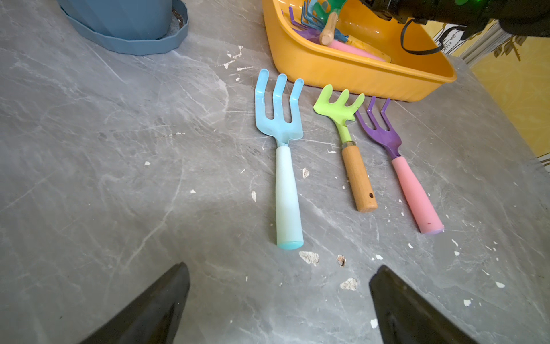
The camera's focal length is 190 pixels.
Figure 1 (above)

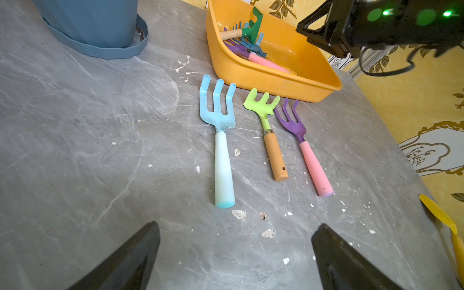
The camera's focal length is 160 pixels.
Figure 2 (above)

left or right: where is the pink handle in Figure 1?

right

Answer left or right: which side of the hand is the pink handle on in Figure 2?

right

